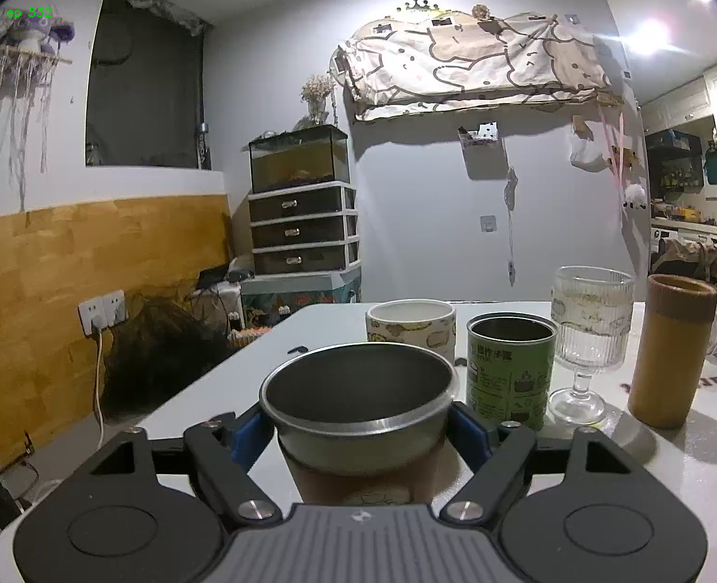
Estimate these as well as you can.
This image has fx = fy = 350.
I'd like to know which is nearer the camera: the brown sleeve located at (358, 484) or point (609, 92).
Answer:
the brown sleeve located at (358, 484)
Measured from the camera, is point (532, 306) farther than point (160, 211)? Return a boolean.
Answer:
false
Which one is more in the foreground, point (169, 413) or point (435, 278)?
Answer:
Point (169, 413) is in front.
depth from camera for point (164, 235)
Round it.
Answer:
Depth: 106 centimetres.
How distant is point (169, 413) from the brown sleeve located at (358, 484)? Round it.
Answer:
About 30 centimetres.
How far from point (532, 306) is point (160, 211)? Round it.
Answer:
Best guess: 112 centimetres.
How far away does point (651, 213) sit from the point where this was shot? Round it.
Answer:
96 centimetres or so.
